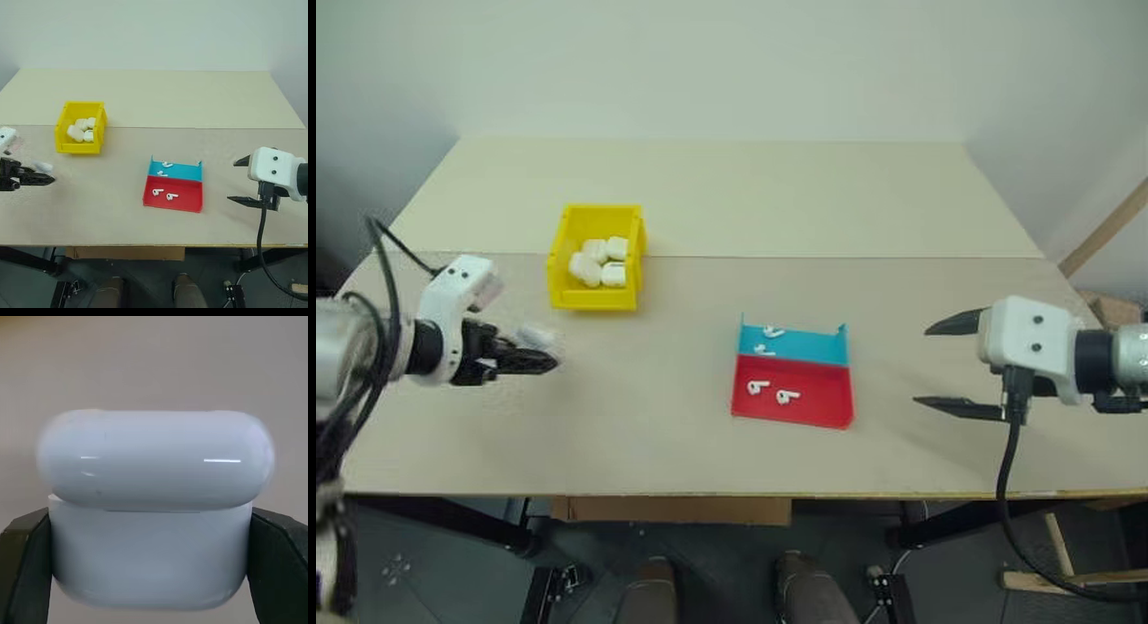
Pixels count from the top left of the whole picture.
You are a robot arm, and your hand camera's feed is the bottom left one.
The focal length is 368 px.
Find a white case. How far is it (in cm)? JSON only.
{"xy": [153, 519], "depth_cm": 8.5}
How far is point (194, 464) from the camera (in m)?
0.074
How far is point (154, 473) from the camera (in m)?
0.075
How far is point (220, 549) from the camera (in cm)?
8.6
